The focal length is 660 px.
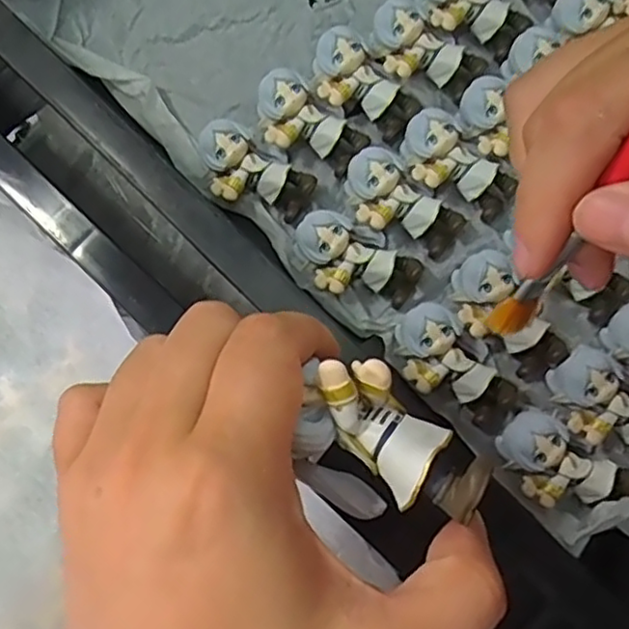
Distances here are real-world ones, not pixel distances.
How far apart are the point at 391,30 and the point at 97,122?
0.539 feet

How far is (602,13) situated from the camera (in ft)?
1.13

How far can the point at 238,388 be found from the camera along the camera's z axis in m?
0.15

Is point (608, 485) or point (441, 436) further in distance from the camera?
point (608, 485)

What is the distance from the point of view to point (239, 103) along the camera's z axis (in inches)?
14.16

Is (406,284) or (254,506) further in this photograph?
(406,284)

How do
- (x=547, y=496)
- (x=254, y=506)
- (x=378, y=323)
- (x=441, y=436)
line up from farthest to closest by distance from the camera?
(x=378, y=323)
(x=547, y=496)
(x=441, y=436)
(x=254, y=506)

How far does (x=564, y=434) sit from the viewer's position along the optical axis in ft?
1.00

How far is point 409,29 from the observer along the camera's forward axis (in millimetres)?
341

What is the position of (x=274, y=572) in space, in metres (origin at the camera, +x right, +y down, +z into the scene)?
(-0.008, 0.054, 0.137)

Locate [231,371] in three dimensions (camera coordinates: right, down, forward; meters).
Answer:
(-0.019, 0.013, 0.149)

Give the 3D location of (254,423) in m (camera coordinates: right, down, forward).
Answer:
(-0.013, 0.024, 0.142)

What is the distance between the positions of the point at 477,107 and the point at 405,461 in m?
0.23

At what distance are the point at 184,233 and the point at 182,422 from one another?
5.00 inches

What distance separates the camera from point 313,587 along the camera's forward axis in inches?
5.55

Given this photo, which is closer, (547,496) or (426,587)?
(426,587)

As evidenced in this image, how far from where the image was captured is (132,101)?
35.3 centimetres

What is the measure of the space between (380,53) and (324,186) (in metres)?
0.08

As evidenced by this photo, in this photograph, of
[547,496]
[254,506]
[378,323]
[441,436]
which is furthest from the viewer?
[378,323]

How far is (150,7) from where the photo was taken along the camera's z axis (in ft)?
1.20

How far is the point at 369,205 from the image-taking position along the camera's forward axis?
33.2cm

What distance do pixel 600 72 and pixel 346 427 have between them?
96 mm

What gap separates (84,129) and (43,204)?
0.114ft
